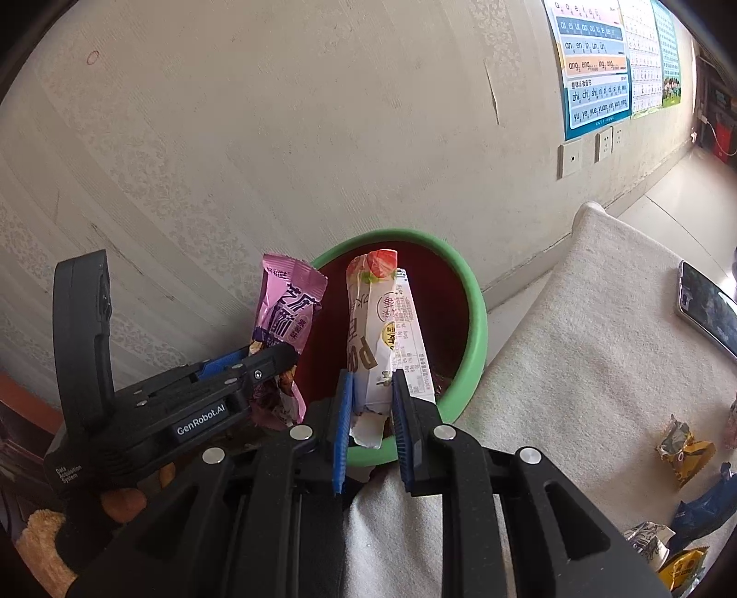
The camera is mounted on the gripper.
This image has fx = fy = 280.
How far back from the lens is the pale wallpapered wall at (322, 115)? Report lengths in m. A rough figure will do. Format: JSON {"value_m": 0.28}
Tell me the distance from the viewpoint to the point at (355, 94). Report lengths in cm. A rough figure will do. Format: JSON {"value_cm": 27}
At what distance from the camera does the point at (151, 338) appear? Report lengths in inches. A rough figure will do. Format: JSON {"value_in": 16}
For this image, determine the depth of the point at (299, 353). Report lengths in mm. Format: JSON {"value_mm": 195}
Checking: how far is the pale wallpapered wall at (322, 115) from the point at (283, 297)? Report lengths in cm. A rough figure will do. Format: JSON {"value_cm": 24}
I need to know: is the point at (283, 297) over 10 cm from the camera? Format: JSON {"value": true}
